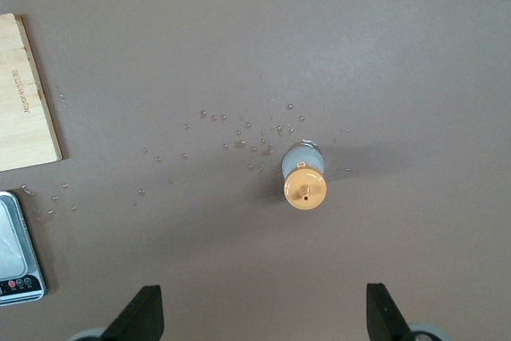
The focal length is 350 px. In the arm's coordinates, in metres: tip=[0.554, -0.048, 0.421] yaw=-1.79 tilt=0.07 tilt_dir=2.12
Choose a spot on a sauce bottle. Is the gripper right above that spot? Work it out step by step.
Sauce bottle: at (303, 181)
Spot straight below the gripper: (289, 172)
Offset right in the image ≈ 0.018 m
Offset up in the image ≈ -0.008 m
Image right, in the arm's axes = (cos(yaw), sin(yaw)) = (cos(-1.79), sin(-1.79)) = (-0.217, -0.976)
Image up, in the arm's axes = (-sin(yaw), cos(yaw)) = (0.976, -0.217)
Move = offset right × image right + offset up × image up = 0.018 × (-0.217, -0.976) + (-0.008) × (0.976, -0.217) = (-0.012, -0.016) m
Target = tip + move = (0.554, -0.048) + (-0.012, -0.016) = (0.542, -0.064) m
Length of the move = √((-0.012)² + (-0.016)²) = 0.02000 m
Lined up (within 0.02 m)? 0.02000 ≥ 0.02, so no
